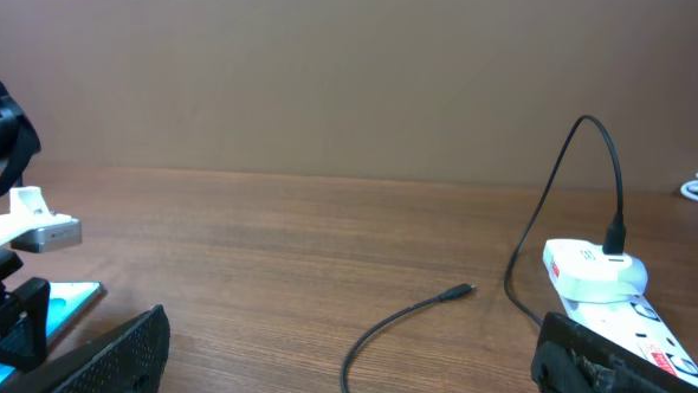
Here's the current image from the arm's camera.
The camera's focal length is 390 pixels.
Camera distance of the surface at 160,193 in mm?
Answer:
641 millimetres
Find out if the surface at 247,343 is farther than 580 millimetres from the camera
Yes or no?
Answer:
no
Is the surface at 215,101 or is the surface at 479,278 the farther one from the camera?
Answer:
the surface at 215,101
Which is nearer to the camera, would you say: the surface at 302,107 or the surface at 361,220?
Answer:
the surface at 361,220
